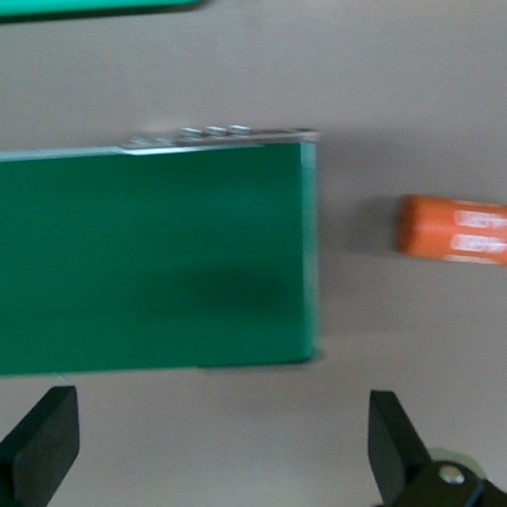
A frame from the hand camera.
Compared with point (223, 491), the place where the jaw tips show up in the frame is higher.
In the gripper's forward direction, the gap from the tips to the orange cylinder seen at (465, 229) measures 18.3 cm.
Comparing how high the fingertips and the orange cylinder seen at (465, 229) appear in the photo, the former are lower.
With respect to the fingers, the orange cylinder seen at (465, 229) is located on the right.
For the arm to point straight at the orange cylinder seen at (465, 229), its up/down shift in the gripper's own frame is 3.4 cm up.
